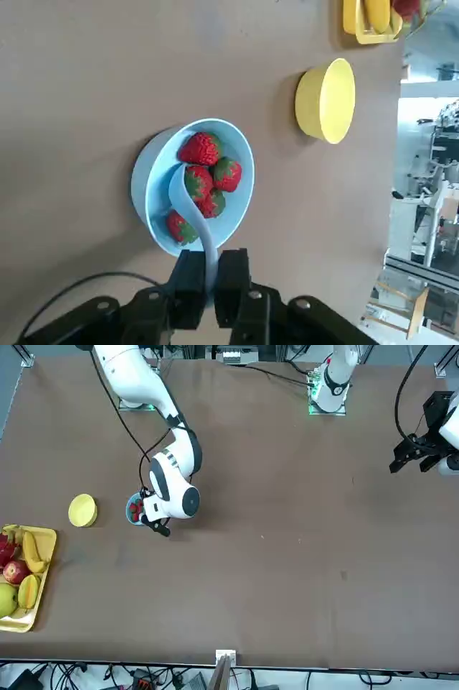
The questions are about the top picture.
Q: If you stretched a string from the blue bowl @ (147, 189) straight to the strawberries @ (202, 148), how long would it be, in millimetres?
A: approximately 66mm
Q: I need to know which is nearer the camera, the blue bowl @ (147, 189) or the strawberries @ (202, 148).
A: the blue bowl
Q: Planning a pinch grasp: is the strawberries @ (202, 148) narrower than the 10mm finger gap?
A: no
